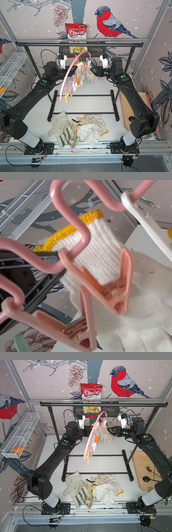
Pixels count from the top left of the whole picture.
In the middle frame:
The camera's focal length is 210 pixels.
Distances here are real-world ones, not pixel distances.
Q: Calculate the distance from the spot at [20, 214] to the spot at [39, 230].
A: 9.2cm
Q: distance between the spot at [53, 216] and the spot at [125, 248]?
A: 66.1cm
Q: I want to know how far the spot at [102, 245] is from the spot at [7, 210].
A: 59.4cm
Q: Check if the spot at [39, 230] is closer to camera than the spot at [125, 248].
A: nope
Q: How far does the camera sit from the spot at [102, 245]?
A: 16.0cm
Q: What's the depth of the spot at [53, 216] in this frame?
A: 78.4cm
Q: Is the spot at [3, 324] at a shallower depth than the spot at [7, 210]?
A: yep
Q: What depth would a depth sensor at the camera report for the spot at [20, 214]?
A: 70.1cm
